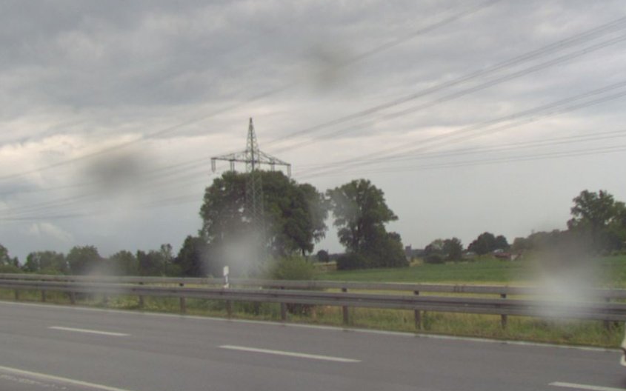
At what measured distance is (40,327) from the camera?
55.7ft

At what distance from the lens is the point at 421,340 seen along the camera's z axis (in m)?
14.5

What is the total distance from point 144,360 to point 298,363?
2.45m

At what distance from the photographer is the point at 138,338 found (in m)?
14.4

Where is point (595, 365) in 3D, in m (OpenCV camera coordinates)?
(3.92, 2.29, 10.18)

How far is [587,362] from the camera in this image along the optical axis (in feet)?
34.2

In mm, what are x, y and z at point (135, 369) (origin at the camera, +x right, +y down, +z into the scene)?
(-2538, 2430, 10397)

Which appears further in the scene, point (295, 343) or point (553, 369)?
point (295, 343)

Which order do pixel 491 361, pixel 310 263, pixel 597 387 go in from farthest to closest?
pixel 310 263
pixel 491 361
pixel 597 387

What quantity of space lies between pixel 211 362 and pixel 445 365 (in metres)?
3.39

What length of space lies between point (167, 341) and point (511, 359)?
253 inches

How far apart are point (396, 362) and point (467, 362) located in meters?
0.99

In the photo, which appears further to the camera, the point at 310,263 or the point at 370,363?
the point at 310,263

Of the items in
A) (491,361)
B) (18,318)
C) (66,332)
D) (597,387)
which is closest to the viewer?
(597,387)

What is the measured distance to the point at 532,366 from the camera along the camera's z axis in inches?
397

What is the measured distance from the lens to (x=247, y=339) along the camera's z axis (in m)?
13.9

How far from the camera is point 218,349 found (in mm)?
12387

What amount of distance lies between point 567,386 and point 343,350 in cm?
416

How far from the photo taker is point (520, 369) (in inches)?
385

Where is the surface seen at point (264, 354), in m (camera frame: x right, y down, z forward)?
(-0.78, 2.47, 11.66)

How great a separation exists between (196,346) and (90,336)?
3193 millimetres

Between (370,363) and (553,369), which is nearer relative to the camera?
(553,369)

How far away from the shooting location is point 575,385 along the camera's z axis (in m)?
8.52
